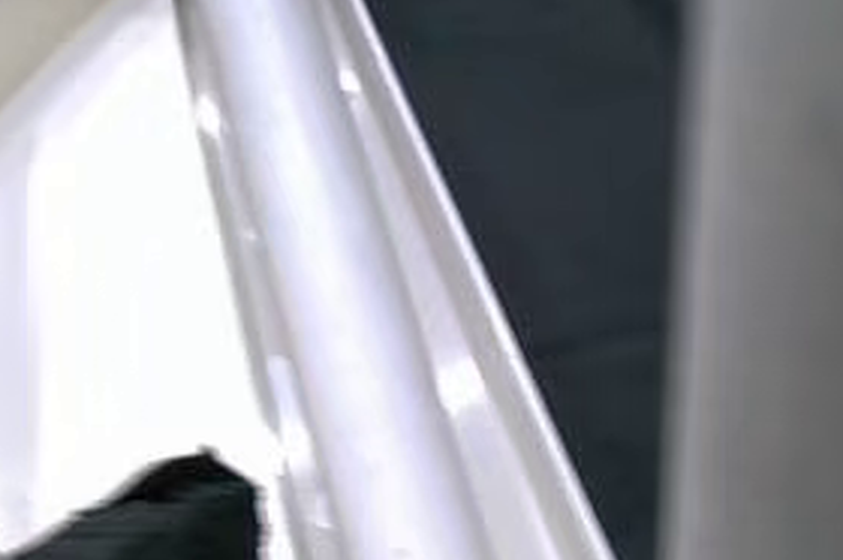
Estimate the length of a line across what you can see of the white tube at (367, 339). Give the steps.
Actual size ≈ 2.4 cm
Edges: (297, 361), (412, 326)
Size in the image = √((412 − 297)² + (361 − 326)²) = 120 px
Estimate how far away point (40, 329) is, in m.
0.280
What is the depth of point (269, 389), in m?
0.248
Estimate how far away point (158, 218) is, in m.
0.311
